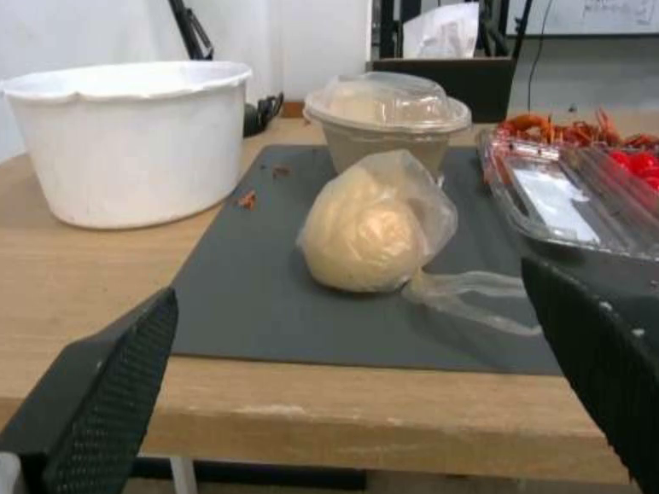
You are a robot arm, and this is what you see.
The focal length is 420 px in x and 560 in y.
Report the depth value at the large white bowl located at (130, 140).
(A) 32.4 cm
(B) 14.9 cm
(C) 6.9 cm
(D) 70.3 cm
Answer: A
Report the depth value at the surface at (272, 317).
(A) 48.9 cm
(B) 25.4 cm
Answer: B
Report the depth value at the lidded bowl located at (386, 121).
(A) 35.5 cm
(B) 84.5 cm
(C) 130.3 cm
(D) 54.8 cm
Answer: A
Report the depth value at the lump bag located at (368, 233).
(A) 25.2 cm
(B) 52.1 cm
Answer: A
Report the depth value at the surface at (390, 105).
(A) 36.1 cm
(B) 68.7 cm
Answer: A
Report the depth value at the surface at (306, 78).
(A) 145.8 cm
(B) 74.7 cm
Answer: B
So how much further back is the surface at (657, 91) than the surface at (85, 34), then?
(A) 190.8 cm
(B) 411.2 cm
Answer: A
